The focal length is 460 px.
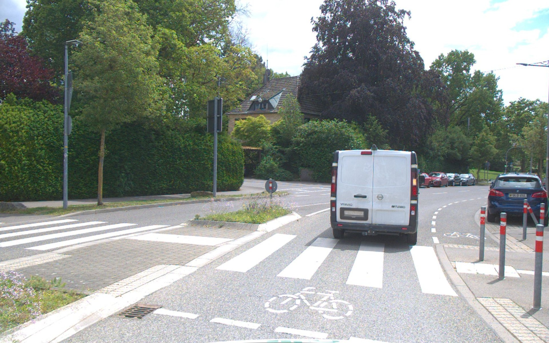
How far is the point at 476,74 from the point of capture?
73132mm

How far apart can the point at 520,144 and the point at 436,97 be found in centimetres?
2259

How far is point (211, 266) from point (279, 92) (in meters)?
47.9

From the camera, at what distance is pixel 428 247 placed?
9.52 m

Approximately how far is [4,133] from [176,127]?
6.82 meters

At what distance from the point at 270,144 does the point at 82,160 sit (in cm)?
2542

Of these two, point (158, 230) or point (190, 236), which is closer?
point (190, 236)

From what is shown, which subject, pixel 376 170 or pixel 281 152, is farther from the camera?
pixel 281 152

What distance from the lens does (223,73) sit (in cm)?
2321

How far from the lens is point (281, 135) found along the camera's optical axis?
1749 inches

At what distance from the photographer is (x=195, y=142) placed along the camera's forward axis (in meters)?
25.6

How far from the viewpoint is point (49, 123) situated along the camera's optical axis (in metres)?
18.8

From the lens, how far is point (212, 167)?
2656cm

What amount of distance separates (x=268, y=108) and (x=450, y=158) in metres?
26.0

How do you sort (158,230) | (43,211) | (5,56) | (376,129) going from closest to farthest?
(158,230), (43,211), (5,56), (376,129)

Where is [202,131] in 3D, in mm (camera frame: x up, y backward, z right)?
(2041, -26496, -4384)

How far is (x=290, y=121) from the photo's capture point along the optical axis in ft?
152

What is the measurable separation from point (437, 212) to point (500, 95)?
64.8 metres

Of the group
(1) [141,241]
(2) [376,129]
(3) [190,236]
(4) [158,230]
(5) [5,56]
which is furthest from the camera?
(2) [376,129]

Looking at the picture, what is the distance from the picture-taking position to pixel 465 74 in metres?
75.9

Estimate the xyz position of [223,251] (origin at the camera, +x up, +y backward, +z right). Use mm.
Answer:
(-1400, -8142, -973)

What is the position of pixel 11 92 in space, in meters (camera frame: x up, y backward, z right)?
(2.96, -18.88, -10.93)

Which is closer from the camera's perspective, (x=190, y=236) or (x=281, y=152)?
(x=190, y=236)
